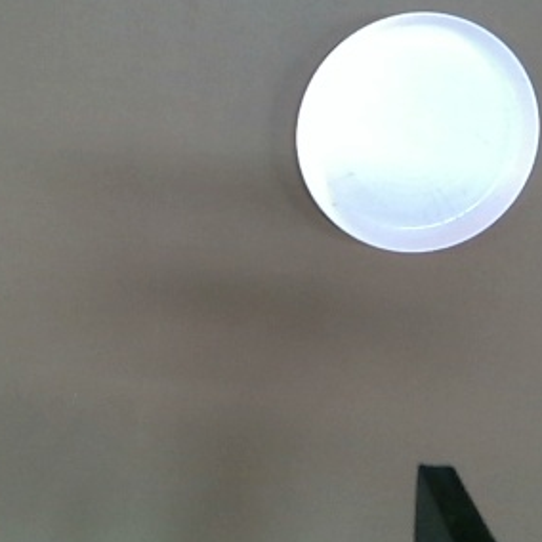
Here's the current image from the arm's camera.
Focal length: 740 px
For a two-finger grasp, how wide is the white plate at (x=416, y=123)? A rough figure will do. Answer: 19 cm
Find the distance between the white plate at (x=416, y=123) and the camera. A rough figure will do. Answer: 58 cm
